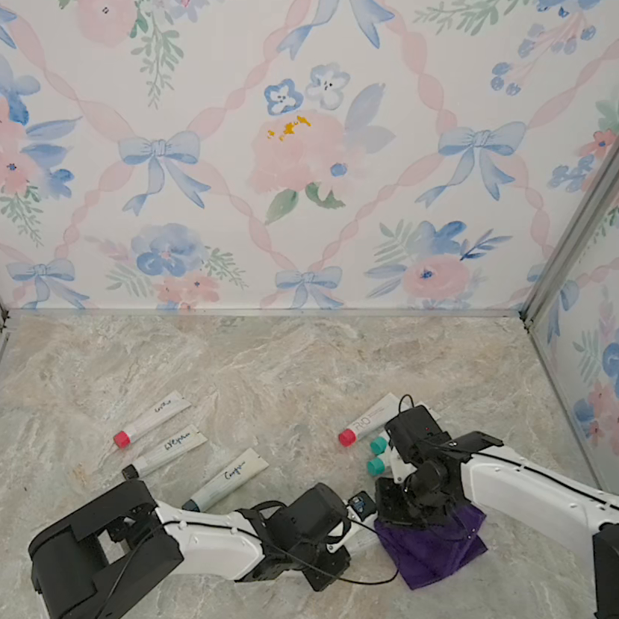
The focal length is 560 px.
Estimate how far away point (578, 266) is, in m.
1.114
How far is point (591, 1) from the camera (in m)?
0.798
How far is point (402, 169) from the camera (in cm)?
100.7
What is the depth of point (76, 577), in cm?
48.7
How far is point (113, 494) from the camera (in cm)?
52.3
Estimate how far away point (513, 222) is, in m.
1.091
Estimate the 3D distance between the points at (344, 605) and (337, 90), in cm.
81.2
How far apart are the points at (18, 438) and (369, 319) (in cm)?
76.5
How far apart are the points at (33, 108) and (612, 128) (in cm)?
97.1
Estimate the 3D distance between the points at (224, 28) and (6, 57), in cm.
33.9
